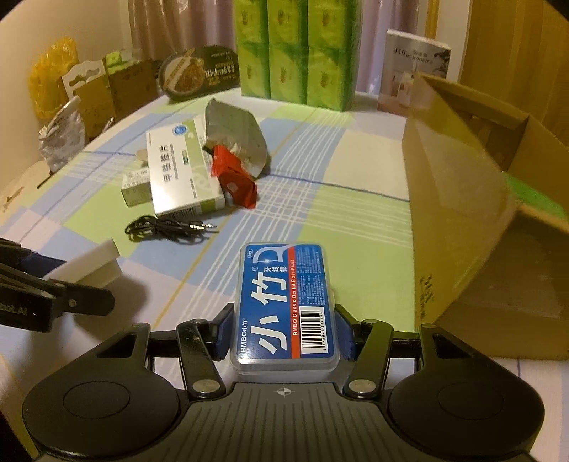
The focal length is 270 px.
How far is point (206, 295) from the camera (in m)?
0.200
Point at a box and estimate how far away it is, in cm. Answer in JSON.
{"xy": [458, 198], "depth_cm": 13.6}
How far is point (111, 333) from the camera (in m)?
0.172
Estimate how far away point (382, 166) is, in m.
0.332
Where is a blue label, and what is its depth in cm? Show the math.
Position in the image: (286, 305)
Opposite edges: (240, 301), (328, 301)
Size in the image = 328 − 240 = 88 px
Real size ≈ 4.3 cm
Depth = focal length × real size ÷ size in the image = 270 × 4.3 ÷ 88 = 13.2 cm
